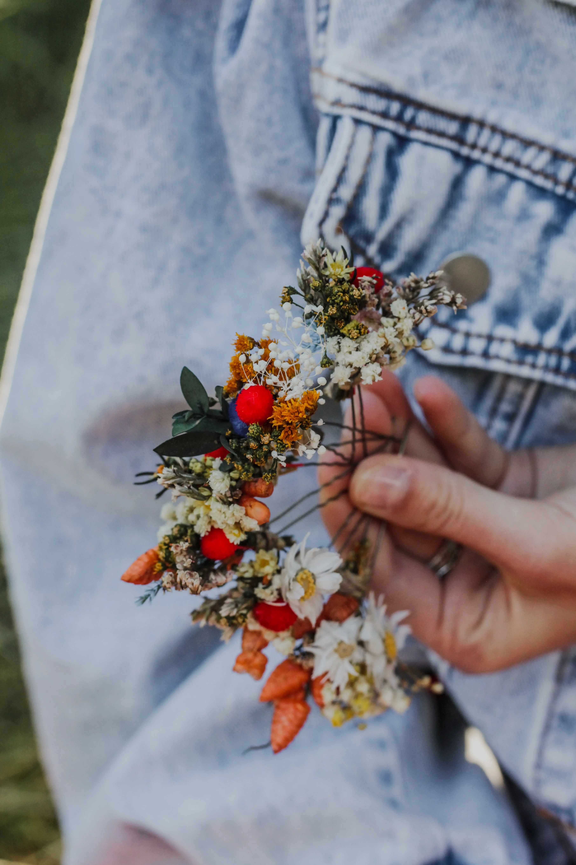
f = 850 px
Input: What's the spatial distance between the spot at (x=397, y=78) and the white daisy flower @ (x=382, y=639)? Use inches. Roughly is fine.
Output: 8
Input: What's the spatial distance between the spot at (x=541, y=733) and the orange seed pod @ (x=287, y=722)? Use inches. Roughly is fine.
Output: 7
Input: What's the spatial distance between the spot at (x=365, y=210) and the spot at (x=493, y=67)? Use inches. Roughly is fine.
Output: 3
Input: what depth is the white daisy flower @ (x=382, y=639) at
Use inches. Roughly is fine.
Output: 10
